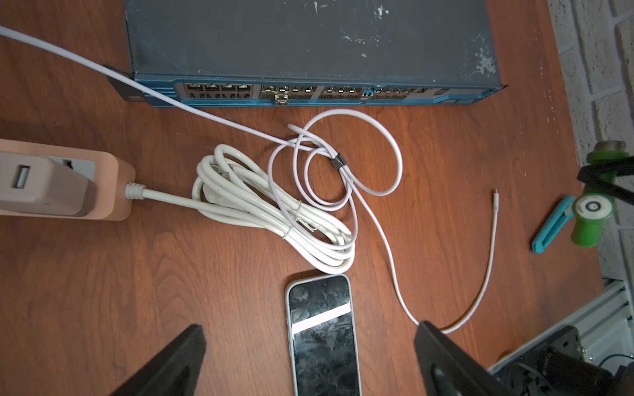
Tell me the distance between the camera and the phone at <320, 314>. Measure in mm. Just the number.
240
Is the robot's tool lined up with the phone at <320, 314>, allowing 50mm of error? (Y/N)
N.
